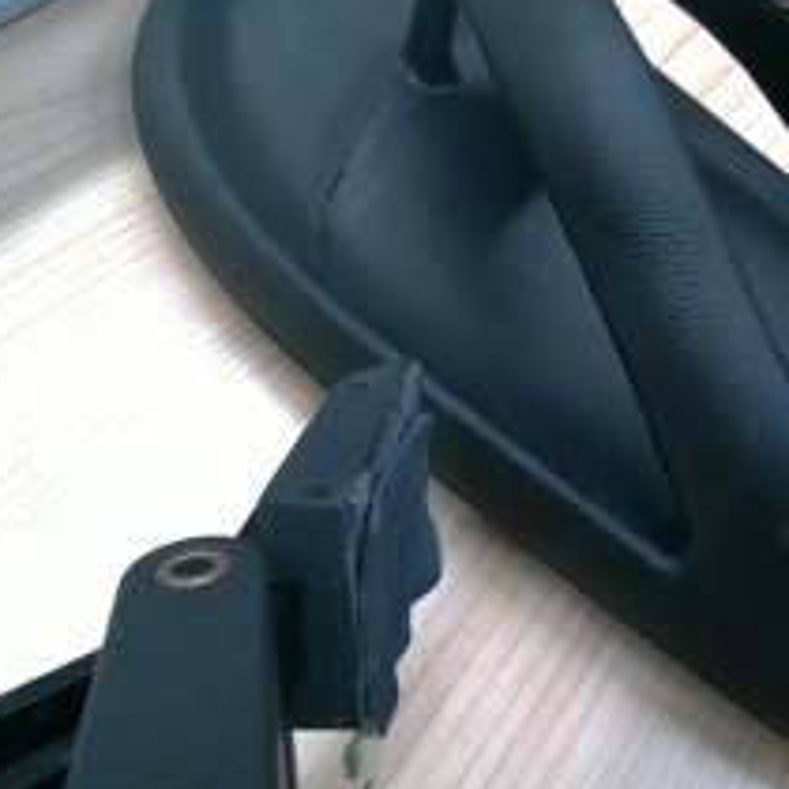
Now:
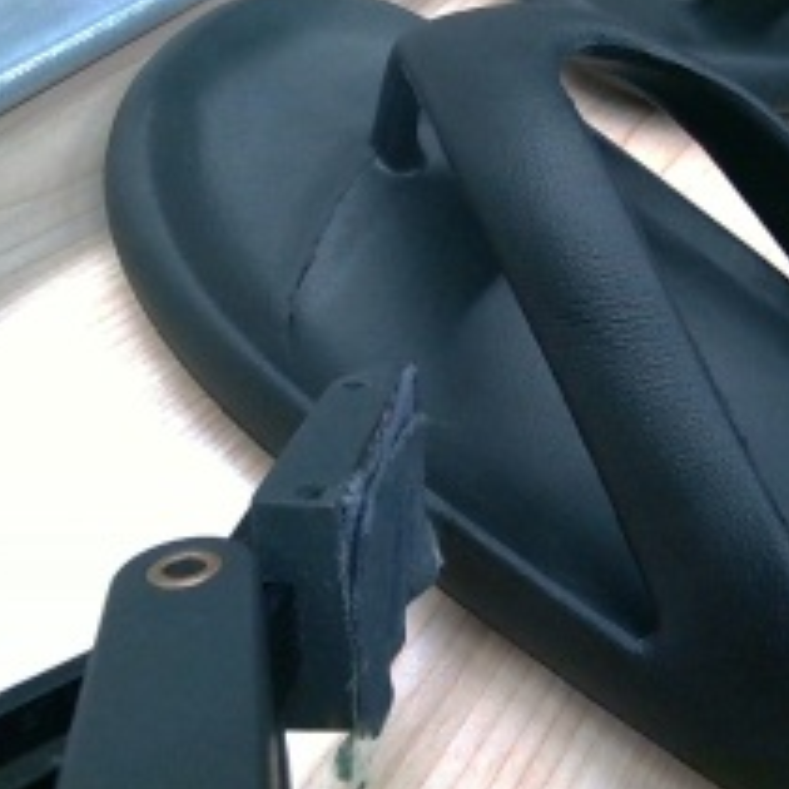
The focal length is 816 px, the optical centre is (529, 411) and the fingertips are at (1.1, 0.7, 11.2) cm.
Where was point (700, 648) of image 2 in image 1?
[730, 569]
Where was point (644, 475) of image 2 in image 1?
[681, 391]
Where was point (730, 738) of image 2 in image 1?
[756, 655]
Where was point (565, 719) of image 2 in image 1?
[589, 637]
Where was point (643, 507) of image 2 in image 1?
[678, 424]
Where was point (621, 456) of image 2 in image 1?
[658, 372]
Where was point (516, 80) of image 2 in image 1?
out of view
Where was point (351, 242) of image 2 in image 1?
[383, 155]
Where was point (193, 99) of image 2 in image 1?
[223, 3]
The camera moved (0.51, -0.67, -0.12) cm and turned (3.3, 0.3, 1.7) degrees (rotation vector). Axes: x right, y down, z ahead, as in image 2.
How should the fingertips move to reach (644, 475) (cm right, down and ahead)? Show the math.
Same point in image 1: (681, 391)
Lens distortion: small
With the camera's turn undone = (681, 391) rotated by (-3.3, -0.3, -1.7) degrees = (677, 434)
Disparity in y = 434 - 475 = -41 px
Pixels from centre = 434 - 411 = 23 px
Depth = (focal length × move down - pixels from centre × move ahead) / disparity = (816 × (-0.67) - 23 × (-0.12)) / (-41) = (-546.72 - (-2.76)) / (-41) = -543.96 / (-41) = 13.3 cm
Right of the camera = (x - centre x) × depth / focal length = (644 - 529) × 13.3 / 816 = 1.9 cm
Down from the camera = (y - centre y) × depth / focal length = (475 - 411) × 13.3 / 816 = 1.0 cm
From the fingertips = (right, down, depth) - fingertips = (1.9, 1.0, 13.3) - (1.1, 0.7, 11.2) = (0.8, 0.3, 2.1) cm
If I closed now, would that point be between the fingertips? no
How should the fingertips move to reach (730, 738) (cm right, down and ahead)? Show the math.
Same point in image 1: (756, 655)
Lens distortion: small
With the camera's turn undone = (756, 655) rotated by (-3.3, -0.3, -1.7) degrees = (764, 700)
Disparity in y = 700 - 738 = -38 px
Pixels from centre = 700 - 411 = 289 px
Depth = (focal length × move down - pixels from centre × move ahead) / disparity = (816 × (-0.67) - 289 × (-0.12)) / (-38) = (-546.72 - (-34.68)) / (-38) = -512.04 / (-38) = 13.5 cm
Right of the camera = (x - centre x) × depth / focal length = (730 - 529) × 13.5 / 816 = 3.3 cm
Down from the camera = (y - centre y) × depth / focal length = (738 - 411) × 13.5 / 816 = 5.4 cm
From the fingertips = (right, down, depth) - fingertips = (3.3, 5.4, 13.5) - (1.1, 0.7, 11.2) = (2.2, 4.7, 2.3) cm
If I closed now, would that point be between the fingertips? no
